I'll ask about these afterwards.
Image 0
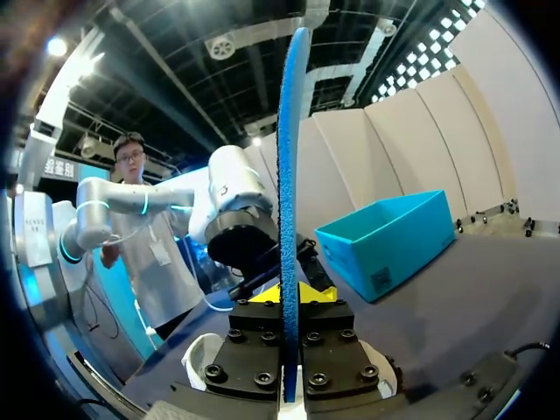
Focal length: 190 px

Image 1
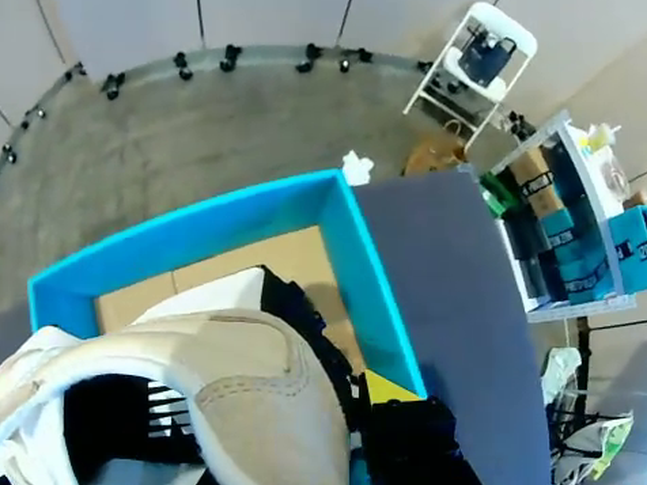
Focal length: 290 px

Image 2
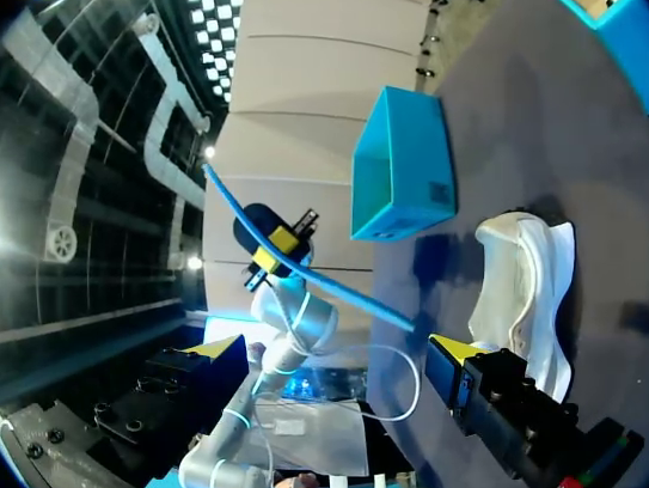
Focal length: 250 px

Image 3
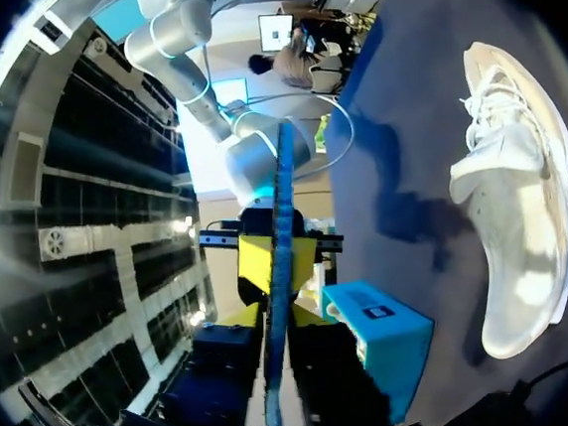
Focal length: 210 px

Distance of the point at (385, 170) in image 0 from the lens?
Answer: Approx. 192cm
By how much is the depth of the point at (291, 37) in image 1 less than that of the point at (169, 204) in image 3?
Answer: 365cm
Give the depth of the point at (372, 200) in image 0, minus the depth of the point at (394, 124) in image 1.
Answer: 31cm
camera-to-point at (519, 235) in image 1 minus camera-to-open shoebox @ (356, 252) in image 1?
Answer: Approx. 86cm
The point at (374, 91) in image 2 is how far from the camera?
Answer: Approx. 206cm
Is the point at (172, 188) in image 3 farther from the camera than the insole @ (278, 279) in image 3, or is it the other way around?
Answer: The point at (172, 188) in image 3
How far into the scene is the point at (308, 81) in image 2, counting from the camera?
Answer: Approx. 199cm
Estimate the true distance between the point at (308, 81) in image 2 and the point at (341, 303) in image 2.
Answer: Approx. 202cm
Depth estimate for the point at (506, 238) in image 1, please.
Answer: Approx. 121cm
